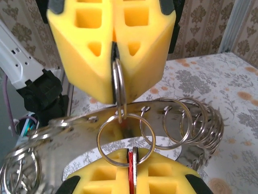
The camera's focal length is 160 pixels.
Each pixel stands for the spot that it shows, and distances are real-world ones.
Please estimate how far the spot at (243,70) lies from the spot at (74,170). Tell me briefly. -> Best guess: 66.8 centimetres.
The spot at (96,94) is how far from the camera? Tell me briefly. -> 6.3 centimetres.
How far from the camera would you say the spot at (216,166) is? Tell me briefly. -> Estimated at 33.5 centimetres.
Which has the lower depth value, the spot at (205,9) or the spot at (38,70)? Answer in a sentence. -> The spot at (38,70) is in front.
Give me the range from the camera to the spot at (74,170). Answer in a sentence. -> Its depth is about 34.5 centimetres.
